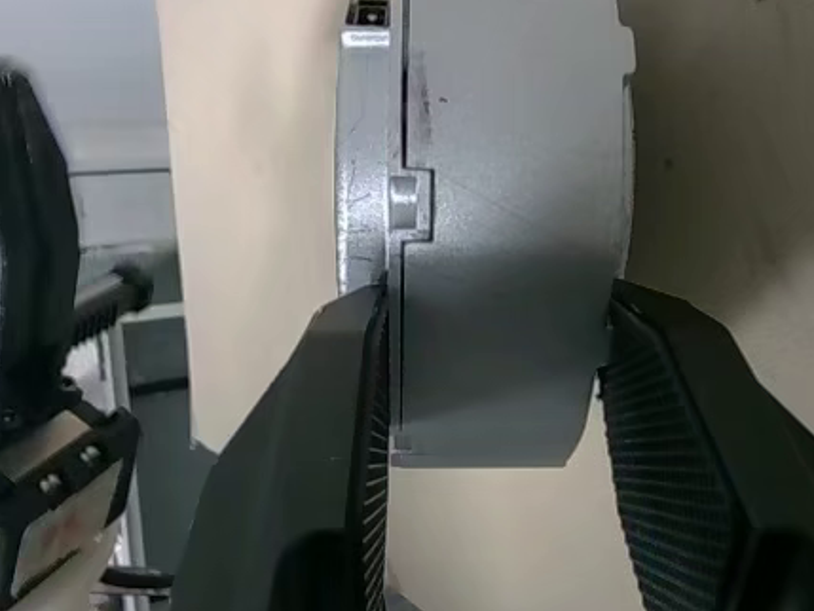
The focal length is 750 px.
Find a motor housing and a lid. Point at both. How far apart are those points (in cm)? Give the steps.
Motor housing: at (511, 147), depth ≈ 8.2 cm
Lid: at (370, 179), depth ≈ 9.1 cm
Difference in the image plane ≈ 1.6 cm
Depth difference = 9.1 - 8.2 = 0.9 cm
Total distance = √(difference in the image plane² + depth difference²) = √(1.6² + 0.9²) = 1.8 cm
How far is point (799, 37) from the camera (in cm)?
10.0
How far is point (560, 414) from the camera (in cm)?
9.4
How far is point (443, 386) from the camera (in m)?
0.092
